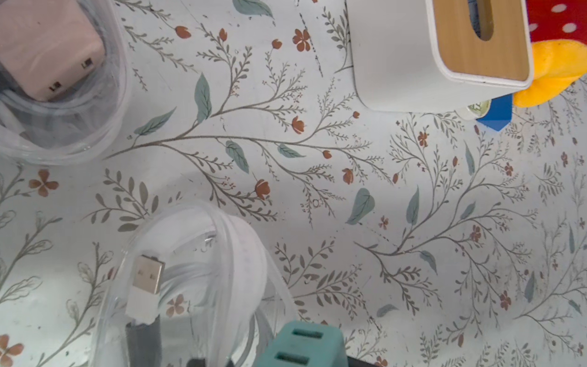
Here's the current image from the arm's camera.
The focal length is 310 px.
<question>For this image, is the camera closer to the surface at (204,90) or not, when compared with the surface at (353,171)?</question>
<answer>yes</answer>
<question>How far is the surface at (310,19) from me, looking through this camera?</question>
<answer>23.8 centimeters</answer>
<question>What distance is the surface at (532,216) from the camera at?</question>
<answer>39.8 centimeters</answer>
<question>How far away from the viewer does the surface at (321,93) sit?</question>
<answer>23.7 centimeters</answer>
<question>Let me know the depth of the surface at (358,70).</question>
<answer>25.7 centimeters</answer>
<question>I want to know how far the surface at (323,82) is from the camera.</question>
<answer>24.0 centimeters</answer>
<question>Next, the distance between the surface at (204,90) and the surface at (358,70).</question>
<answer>12.8 centimeters</answer>
